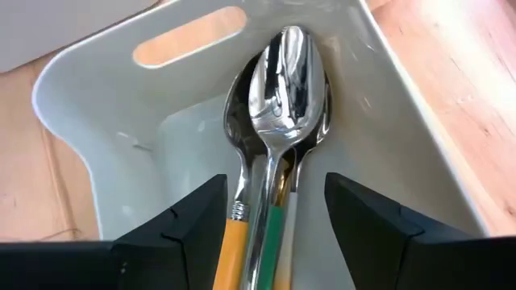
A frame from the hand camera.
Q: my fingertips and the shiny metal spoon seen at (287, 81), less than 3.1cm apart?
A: No.
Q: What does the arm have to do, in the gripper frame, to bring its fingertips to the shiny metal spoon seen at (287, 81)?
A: Right 0.5cm, then up 3.9cm, then forward 3.7cm.
